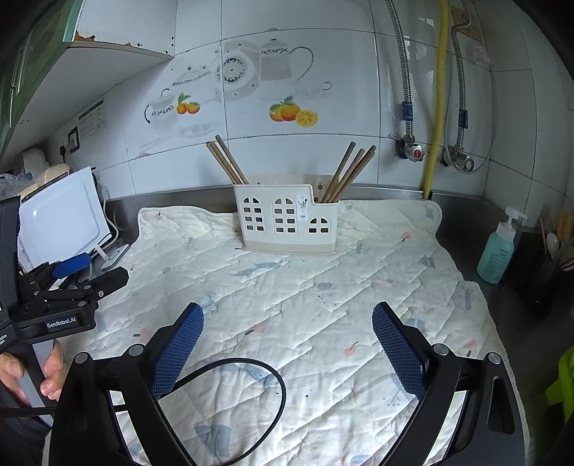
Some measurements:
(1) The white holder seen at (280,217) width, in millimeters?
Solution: around 187 millimeters
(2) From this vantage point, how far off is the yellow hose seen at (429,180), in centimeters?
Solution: around 40.8 centimeters
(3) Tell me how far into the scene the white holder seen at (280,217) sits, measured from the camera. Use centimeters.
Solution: around 40.4 centimeters
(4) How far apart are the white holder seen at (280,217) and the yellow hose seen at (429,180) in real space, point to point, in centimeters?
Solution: around 34.8 centimeters
